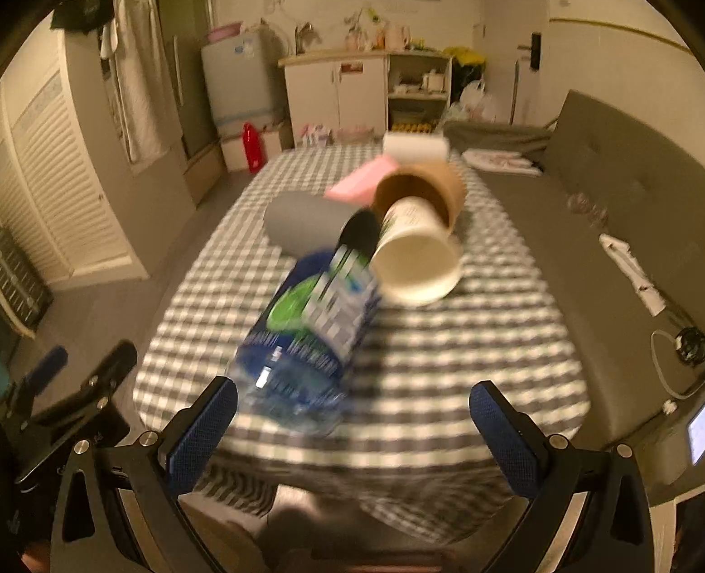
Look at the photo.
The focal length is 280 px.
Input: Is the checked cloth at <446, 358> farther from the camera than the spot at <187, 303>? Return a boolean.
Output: false
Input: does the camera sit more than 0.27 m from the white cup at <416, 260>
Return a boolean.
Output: false
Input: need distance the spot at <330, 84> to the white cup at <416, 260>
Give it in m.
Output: About 1.988 m.
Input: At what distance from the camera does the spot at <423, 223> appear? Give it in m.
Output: About 0.207 m from the camera.
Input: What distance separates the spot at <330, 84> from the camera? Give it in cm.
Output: About 160.3 cm.
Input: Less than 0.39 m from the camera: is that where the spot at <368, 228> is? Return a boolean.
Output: true
